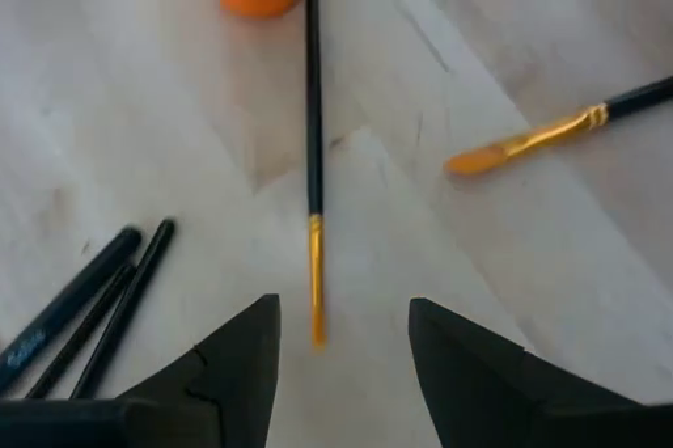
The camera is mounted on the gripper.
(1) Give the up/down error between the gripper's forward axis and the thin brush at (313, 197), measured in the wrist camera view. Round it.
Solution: Up by 0.02 m
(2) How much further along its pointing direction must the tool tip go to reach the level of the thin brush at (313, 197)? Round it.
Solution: 0.03 m
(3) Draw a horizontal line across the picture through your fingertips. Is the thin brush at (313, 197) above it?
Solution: Yes
